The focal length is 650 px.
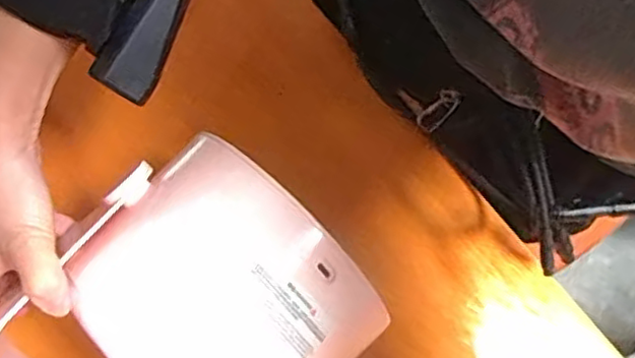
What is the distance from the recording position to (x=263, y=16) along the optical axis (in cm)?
51.9

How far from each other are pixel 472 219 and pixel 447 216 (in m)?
0.02

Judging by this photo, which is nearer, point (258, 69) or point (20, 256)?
point (20, 256)

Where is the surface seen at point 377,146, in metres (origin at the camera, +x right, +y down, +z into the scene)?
(0.044, -0.023, 0.498)

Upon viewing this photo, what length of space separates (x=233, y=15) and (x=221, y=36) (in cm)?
1.9

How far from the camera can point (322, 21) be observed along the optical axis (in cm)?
51.6

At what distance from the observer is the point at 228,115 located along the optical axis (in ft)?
1.65

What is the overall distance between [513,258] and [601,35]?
0.783 feet

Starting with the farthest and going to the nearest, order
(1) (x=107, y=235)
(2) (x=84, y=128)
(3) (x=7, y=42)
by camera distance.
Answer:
(2) (x=84, y=128)
(1) (x=107, y=235)
(3) (x=7, y=42)

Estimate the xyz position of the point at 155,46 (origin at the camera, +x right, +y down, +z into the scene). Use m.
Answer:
(-0.083, -0.068, 0.334)

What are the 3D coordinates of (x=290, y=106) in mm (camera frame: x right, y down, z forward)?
(-22, -55, 502)

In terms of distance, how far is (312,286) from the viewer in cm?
31.8

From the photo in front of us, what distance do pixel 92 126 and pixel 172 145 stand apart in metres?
0.06

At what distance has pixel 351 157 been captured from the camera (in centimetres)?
49.5

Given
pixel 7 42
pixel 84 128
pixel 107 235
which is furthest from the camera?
pixel 84 128

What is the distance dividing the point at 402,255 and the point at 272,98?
154mm

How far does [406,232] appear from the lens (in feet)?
1.58

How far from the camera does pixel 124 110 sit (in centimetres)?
48.9

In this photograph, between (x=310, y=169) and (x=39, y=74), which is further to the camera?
(x=310, y=169)

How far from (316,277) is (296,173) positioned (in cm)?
18.1

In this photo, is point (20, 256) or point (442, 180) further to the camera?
point (442, 180)

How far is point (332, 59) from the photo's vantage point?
0.51 metres

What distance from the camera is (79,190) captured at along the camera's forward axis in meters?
0.47
